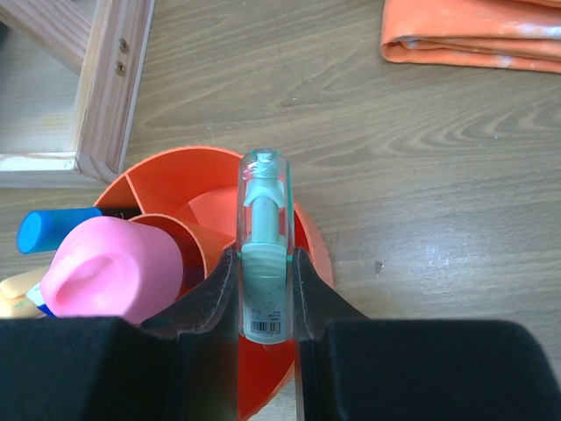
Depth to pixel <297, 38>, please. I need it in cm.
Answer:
Depth: 30 centimetres.
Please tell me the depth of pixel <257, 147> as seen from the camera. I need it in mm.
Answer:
Pixel <257, 147> sits about 290 millimetres away.
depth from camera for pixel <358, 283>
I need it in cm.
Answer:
Looks like 25 centimetres.
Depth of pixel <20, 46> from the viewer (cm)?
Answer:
Roughly 40 centimetres from the viewpoint.
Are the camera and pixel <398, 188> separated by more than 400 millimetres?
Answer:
No
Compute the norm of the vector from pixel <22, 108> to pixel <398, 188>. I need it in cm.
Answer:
They're about 40 centimetres apart.
